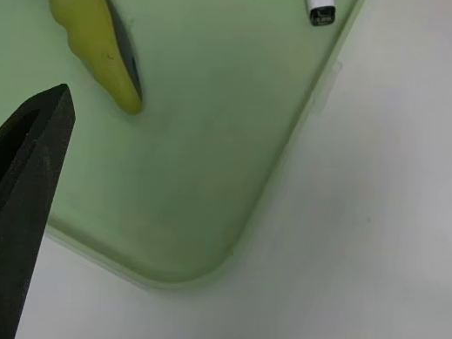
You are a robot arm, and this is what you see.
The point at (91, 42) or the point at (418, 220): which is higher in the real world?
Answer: point at (91, 42)
